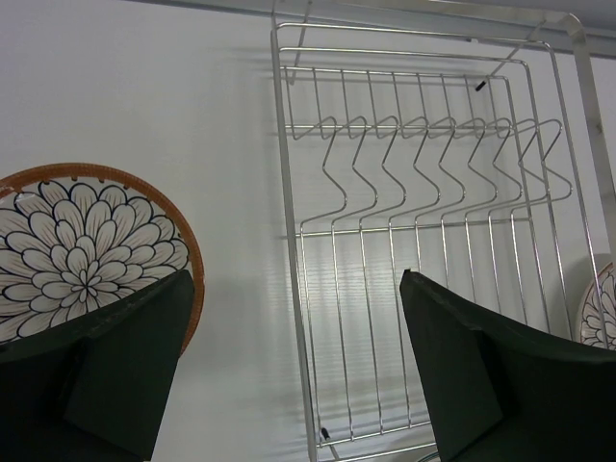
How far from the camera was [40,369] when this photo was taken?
0.215 feet

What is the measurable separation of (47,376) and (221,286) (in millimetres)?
295

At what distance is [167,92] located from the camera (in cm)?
37.2

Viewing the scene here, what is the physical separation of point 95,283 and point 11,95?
18.8 centimetres

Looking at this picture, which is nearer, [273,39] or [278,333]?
[278,333]

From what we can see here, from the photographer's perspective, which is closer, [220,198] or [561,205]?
[220,198]

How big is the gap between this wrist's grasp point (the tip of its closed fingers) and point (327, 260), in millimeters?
239

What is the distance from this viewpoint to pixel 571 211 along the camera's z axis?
46.8 centimetres

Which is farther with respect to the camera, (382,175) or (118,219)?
(382,175)

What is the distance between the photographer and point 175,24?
38.3 centimetres

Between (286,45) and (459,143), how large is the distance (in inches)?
8.97

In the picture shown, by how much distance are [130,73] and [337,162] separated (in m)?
0.223

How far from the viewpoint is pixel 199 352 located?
34.6 cm

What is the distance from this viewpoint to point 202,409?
34.0 centimetres

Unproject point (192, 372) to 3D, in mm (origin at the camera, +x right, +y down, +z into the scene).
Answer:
(-108, 129, 343)

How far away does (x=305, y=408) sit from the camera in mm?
362

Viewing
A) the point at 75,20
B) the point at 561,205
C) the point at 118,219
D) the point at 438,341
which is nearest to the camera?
the point at 438,341

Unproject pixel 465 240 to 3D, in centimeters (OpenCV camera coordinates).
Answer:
(17.4, 1.0, 42.7)

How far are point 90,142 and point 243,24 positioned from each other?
200 mm

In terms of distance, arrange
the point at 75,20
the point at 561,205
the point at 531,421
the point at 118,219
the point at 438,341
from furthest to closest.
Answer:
the point at 561,205, the point at 75,20, the point at 118,219, the point at 438,341, the point at 531,421

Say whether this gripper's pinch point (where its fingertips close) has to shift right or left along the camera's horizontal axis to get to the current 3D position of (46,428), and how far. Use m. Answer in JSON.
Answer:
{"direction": "left", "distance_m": 0.041}

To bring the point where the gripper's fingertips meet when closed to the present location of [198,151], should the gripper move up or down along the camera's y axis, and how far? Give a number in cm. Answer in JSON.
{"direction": "up", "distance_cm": 9.7}

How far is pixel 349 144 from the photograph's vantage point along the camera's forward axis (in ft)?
1.344

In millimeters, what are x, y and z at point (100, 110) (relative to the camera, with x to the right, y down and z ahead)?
(-200, -115, 355)

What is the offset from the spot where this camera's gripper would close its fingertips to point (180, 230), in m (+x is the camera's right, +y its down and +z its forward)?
(-0.110, -0.019, 0.184)

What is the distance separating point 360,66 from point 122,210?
0.294 meters

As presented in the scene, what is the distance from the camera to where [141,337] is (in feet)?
0.341
